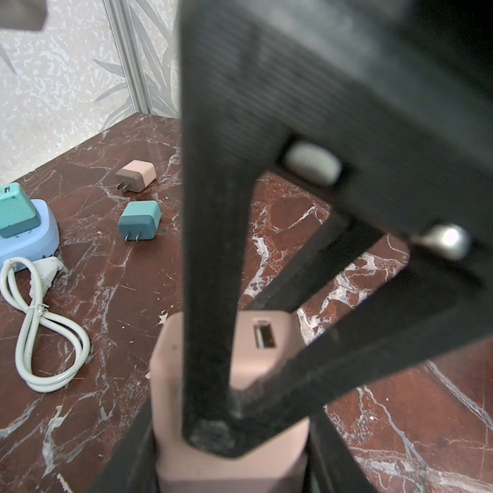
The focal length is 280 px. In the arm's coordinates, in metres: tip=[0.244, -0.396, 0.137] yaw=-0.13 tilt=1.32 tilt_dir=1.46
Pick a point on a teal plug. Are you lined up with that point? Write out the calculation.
Teal plug: pixel (6, 206)
Going straight down, the gripper lands at: (234, 405)
Gap right in the picture ≈ -0.251 m
Gap up in the picture ≈ 0.215 m
Picture right, in the arm's axes = (cos(yaw), sin(yaw)) = (cos(-0.13), sin(-0.13)) = (0.992, -0.130)
Picture up, in the arm's axes = (-sin(yaw), cos(yaw)) = (0.130, 0.992)
Move = gap right · picture right + gap up · picture up = -0.251 · (0.992, -0.130) + 0.215 · (0.130, 0.992) = (-0.221, 0.246) m
New position = tip + move = (0.244, -0.396) + (-0.221, 0.246) = (0.023, -0.150) m
Length of the move = √((-0.221)² + 0.246²) = 0.331 m
Lined up (within 0.02 m)? 0.331 ≥ 0.02, so no
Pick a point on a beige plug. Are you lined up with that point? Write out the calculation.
Beige plug: pixel (138, 173)
Going straight down, the gripper lands at: (234, 405)
Gap right in the picture ≈ -0.150 m
Gap up in the picture ≈ 0.340 m
Picture right, in the arm's axes = (cos(yaw), sin(yaw)) = (cos(-0.13), sin(-0.13)) = (0.992, -0.130)
Picture up, in the arm's axes = (-sin(yaw), cos(yaw)) = (0.130, 0.992)
Move = gap right · picture right + gap up · picture up = -0.150 · (0.992, -0.130) + 0.340 · (0.130, 0.992) = (-0.105, 0.357) m
New position = tip + move = (0.244, -0.396) + (-0.105, 0.357) = (0.139, -0.039) m
Length of the move = √((-0.105)² + 0.357²) = 0.372 m
Lined up (within 0.02 m)? 0.372 ≥ 0.02, so no
